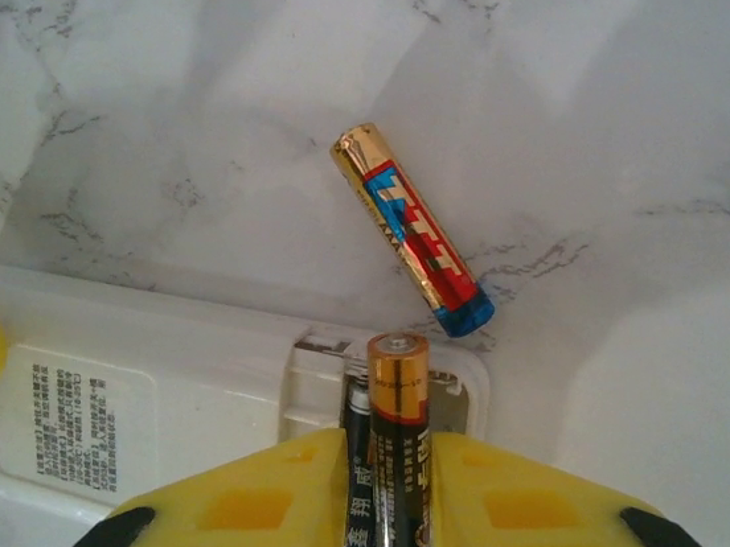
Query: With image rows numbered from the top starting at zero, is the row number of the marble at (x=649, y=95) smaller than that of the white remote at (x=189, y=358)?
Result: Yes
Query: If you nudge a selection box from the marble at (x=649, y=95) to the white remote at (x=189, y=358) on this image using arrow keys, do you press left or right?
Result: Left
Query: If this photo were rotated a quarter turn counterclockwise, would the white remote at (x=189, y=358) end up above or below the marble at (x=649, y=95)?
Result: Below
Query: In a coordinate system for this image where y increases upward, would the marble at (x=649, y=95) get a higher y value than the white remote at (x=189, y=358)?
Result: Yes
